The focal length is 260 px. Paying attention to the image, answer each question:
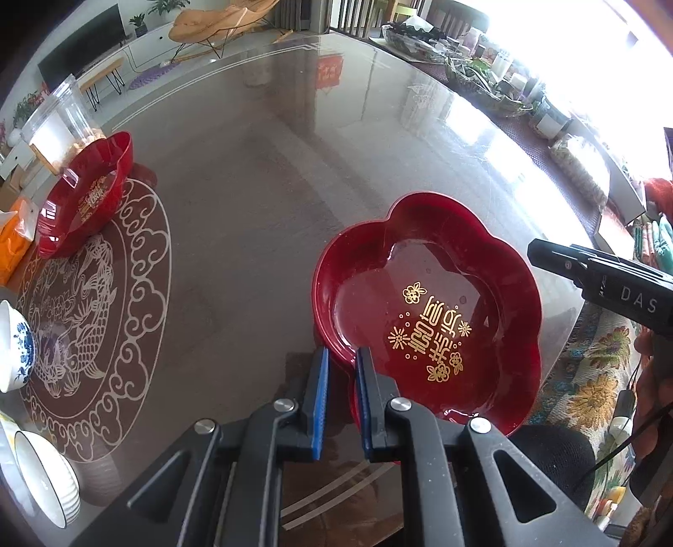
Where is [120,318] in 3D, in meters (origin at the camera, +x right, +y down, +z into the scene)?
(-0.197, 0.026, 0.169)

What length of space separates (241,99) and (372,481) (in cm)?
44.6

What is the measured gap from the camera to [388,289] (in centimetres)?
18.0

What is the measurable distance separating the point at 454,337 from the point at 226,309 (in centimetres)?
17.4

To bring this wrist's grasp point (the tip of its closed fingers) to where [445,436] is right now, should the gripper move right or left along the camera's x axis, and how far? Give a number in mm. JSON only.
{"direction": "right", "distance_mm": 34}

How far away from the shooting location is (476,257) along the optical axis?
7.47 inches

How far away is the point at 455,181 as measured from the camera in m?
0.247

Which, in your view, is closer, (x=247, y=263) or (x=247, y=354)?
(x=247, y=354)

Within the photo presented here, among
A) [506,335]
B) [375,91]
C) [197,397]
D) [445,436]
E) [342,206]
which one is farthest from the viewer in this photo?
[375,91]

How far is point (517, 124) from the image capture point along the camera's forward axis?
1.451 feet

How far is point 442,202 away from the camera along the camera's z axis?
6.92 inches

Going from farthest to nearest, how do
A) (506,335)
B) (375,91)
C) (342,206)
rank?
1. (375,91)
2. (342,206)
3. (506,335)

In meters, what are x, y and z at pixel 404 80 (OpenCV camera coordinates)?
(0.106, -0.347, 0.316)

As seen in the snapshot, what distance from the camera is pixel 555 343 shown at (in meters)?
0.203

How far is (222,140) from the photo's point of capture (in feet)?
0.774

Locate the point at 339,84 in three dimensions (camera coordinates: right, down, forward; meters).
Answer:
(-0.002, -0.297, 0.289)

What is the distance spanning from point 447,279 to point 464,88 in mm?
545

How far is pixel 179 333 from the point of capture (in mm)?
173

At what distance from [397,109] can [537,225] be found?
23.6 cm

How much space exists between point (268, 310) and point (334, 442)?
108mm

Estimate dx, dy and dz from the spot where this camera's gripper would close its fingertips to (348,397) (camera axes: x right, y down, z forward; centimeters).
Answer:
(0.6, 4.2, 4.2)

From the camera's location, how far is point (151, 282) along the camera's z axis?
18.2 centimetres

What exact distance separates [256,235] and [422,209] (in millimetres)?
133

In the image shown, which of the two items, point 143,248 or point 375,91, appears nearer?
point 143,248

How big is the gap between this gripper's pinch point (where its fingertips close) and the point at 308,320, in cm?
6.3

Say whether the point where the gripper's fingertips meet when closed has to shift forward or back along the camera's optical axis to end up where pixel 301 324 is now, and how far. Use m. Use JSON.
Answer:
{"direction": "forward", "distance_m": 0.056}

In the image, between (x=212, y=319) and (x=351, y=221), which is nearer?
(x=212, y=319)
